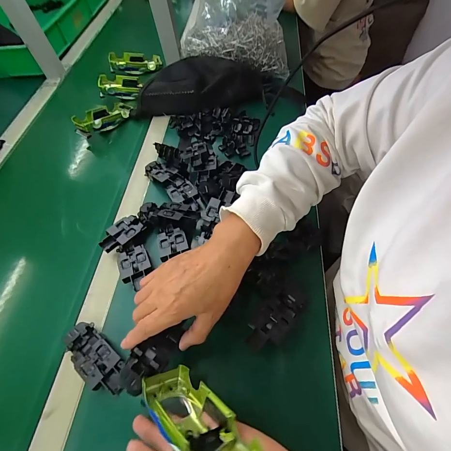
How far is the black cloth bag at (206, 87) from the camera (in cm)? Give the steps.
Opposite edges: (139, 93), (263, 77)
Real size ≈ 28.0 cm
Size in the image = sqrt((263 - 139)^2 + (93 - 77)^2) = 125 px
Focal length ≈ 280 px
Depth = focal length * real size / size in the image = 280 * 28.0 / 125 = 62.7 cm
